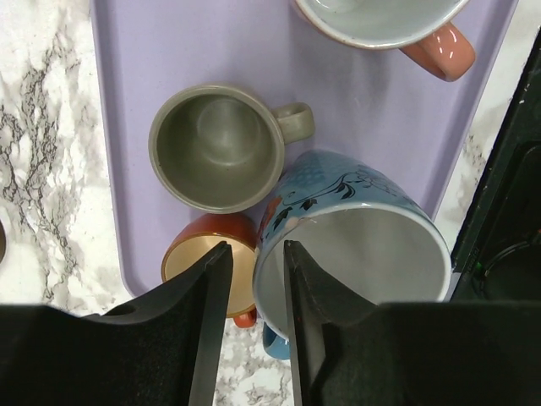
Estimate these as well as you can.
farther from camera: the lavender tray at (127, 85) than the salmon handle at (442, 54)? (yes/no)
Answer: Yes.
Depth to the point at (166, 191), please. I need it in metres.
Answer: 0.232 metres.
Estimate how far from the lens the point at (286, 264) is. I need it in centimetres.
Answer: 11.9 centimetres.
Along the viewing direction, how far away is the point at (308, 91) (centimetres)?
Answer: 20.1 centimetres.
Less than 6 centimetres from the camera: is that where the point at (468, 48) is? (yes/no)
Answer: No.
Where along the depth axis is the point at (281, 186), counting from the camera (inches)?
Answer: 6.9 inches.
